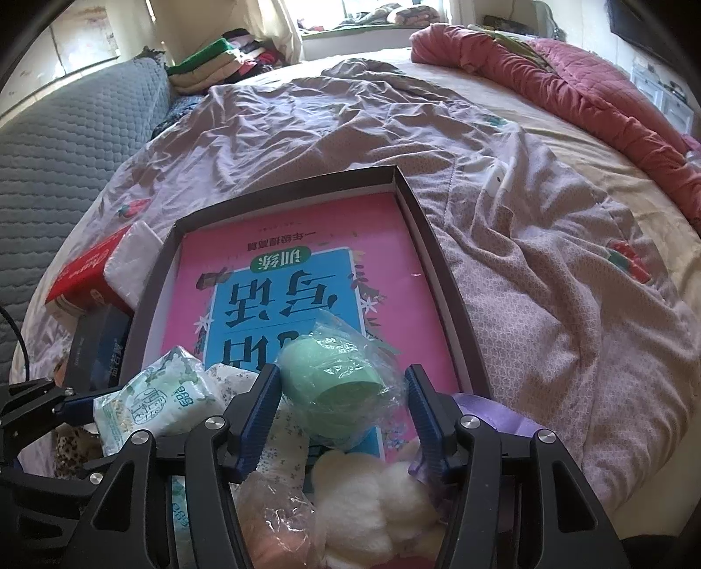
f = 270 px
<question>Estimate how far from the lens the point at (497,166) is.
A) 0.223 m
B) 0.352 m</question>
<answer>A)</answer>
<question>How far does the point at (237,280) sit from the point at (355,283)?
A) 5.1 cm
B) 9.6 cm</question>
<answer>B)</answer>
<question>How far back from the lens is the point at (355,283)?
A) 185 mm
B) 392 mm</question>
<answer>A)</answer>
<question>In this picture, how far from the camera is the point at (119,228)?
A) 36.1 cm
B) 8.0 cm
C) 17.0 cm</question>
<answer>A)</answer>
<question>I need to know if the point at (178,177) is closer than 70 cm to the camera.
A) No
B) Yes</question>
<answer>B)</answer>
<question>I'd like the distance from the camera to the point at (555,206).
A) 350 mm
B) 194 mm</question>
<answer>B)</answer>
